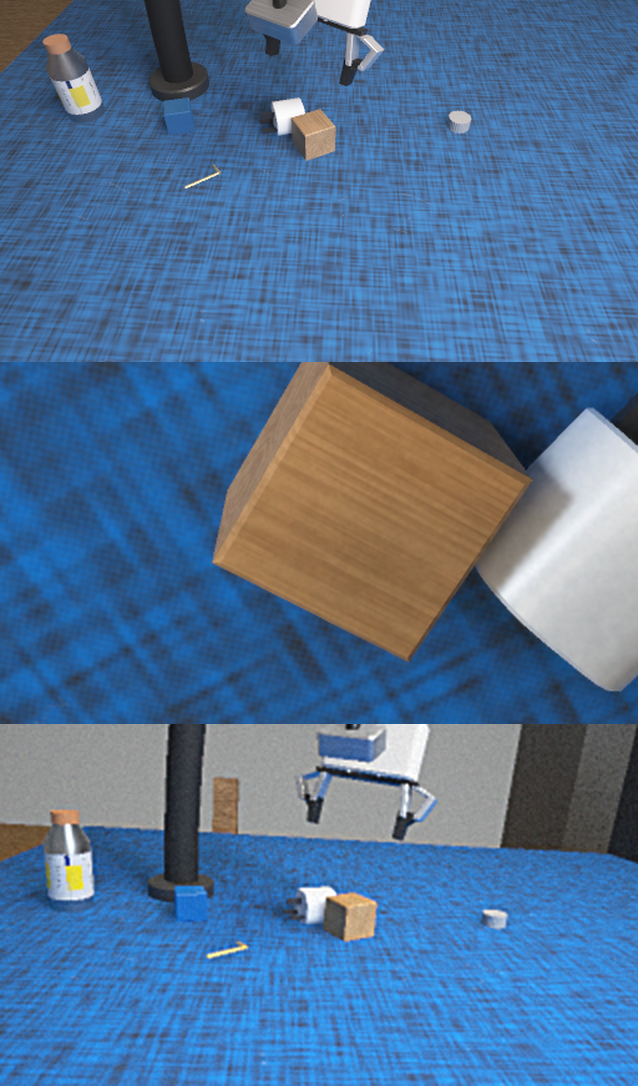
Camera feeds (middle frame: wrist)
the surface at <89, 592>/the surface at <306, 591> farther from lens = the surface at <89, 592>
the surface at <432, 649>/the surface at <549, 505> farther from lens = the surface at <432, 649>
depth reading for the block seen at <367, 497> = 17 cm
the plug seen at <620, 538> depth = 18 cm
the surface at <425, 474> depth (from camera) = 17 cm
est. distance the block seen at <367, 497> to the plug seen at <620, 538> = 5 cm
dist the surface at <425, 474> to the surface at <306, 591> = 3 cm
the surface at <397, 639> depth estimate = 18 cm
